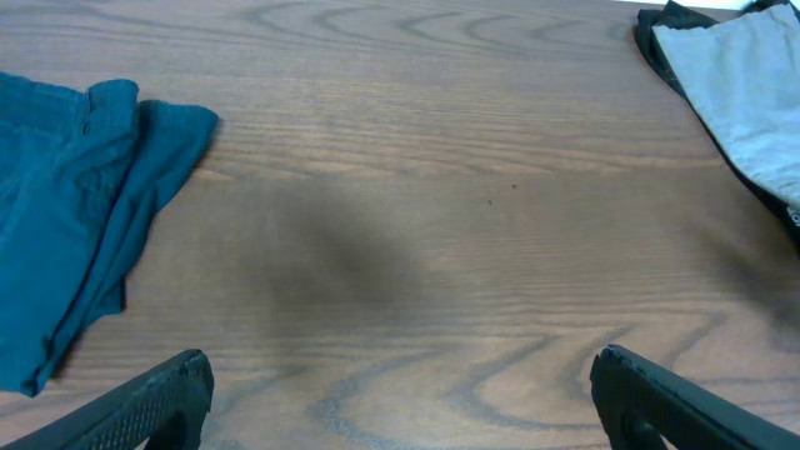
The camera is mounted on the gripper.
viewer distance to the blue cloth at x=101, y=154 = 12.5 in.
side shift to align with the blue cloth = Left 9.3 in.
